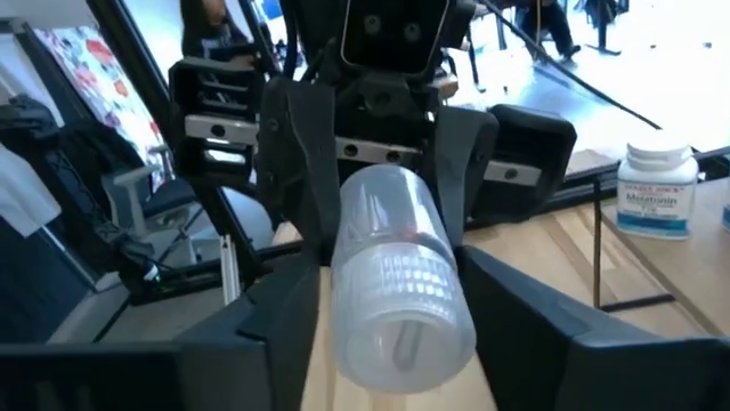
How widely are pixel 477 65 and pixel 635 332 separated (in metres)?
4.86

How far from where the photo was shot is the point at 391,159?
0.17 m

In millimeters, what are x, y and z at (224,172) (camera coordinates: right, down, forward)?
(-71, -16, 188)

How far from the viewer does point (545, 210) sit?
2.016ft

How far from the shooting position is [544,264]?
520 millimetres

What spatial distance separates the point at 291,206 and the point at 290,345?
7.7 cm

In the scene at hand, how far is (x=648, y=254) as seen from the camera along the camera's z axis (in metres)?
0.30

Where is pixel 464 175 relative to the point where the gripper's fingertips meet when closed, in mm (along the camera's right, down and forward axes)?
(31, -31, 45)

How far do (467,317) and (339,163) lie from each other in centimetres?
10.8

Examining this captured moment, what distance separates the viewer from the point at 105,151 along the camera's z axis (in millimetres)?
2802

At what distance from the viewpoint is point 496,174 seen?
0.18m

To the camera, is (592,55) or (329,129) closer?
(329,129)

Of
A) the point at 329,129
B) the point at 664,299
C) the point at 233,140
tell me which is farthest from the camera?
the point at 664,299

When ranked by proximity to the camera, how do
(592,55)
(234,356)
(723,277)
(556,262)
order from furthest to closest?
(592,55)
(556,262)
(723,277)
(234,356)

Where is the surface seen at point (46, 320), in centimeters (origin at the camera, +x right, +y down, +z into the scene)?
(-232.8, 84.3, 268.3)

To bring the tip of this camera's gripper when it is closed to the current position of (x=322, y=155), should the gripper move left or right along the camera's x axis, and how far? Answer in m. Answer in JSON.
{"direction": "left", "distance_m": 0.025}

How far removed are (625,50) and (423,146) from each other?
469.7 centimetres

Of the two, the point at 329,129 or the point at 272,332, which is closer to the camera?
the point at 272,332

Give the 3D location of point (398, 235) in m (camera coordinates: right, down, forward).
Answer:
(0.008, 0.007, 0.088)

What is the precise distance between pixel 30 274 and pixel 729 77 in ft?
17.47

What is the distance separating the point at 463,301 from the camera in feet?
0.26

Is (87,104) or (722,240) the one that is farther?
(87,104)

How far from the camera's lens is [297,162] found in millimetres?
136

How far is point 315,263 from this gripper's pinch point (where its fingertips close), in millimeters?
27

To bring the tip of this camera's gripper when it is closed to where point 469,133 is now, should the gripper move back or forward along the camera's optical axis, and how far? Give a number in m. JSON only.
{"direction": "forward", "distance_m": 0.041}

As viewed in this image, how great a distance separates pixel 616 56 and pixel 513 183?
15.367 feet

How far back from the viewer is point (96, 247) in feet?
2.17
